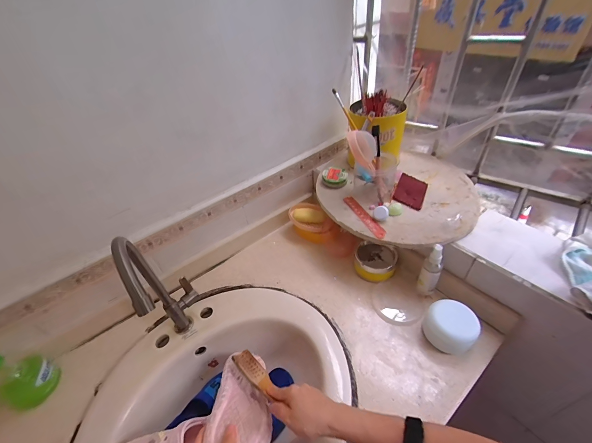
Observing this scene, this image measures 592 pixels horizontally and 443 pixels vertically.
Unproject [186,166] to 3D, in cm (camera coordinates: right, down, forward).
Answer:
(-25.3, -12.8, 63.5)

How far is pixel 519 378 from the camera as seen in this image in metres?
0.595

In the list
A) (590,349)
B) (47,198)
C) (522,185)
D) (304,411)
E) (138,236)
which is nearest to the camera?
(304,411)

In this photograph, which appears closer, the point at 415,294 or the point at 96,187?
the point at 96,187

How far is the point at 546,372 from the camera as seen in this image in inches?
21.12

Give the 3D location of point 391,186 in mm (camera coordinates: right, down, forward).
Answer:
(240, -88, 691)

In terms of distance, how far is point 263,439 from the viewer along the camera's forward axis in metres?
0.431

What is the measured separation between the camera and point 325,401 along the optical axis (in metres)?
0.406

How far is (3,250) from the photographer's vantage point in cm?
49.8

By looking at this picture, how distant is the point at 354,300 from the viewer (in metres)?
0.637

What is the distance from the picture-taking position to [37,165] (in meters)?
0.507

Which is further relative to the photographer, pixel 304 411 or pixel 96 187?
pixel 96 187

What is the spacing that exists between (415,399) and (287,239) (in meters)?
0.478

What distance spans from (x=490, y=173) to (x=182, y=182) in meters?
0.836

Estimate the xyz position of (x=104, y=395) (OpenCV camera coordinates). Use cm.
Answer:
(-36.8, 33.4, 52.6)

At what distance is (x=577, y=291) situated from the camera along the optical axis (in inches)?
17.39

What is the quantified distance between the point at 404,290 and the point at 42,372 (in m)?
0.769

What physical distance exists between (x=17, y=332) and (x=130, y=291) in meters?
0.414

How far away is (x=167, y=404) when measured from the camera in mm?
543

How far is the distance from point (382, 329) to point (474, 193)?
39.7 cm

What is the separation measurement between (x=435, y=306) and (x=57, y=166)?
783 millimetres

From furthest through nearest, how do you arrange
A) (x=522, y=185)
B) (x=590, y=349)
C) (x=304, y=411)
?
(x=522, y=185), (x=590, y=349), (x=304, y=411)

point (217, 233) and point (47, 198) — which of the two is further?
point (217, 233)
